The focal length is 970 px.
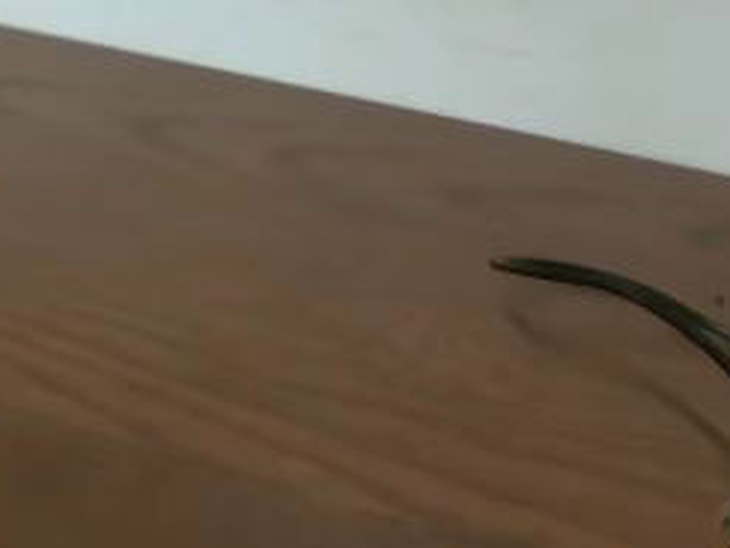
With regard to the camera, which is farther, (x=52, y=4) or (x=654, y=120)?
(x=52, y=4)

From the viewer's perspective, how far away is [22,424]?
354mm

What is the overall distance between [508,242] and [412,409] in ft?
0.470

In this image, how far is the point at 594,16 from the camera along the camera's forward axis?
22.02 inches

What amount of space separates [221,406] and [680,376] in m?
0.192

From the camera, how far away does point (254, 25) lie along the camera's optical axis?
2.082ft

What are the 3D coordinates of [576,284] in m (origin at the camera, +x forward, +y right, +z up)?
(0.460, 0.102, -0.005)

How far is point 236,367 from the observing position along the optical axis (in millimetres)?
389

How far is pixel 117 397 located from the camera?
37.0 centimetres

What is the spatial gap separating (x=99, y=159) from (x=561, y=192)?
0.255 m

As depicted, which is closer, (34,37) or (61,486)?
(61,486)

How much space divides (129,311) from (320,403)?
0.099 metres

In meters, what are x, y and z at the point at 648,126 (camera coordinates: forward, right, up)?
(0.579, 0.173, 0.090)

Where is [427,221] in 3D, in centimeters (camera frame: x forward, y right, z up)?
(50.0, 3.3, 2.7)

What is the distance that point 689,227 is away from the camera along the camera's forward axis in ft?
1.704

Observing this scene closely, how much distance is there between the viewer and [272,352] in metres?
0.399

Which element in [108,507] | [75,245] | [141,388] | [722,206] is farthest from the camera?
[722,206]

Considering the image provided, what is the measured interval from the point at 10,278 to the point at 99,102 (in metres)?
0.195

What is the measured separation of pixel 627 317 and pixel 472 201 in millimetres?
120

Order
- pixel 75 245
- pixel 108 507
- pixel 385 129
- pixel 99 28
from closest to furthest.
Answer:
1. pixel 108 507
2. pixel 75 245
3. pixel 385 129
4. pixel 99 28

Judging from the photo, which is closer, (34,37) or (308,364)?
(308,364)

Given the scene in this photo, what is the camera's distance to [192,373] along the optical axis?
38.5 cm

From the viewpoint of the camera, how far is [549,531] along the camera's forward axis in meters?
0.326
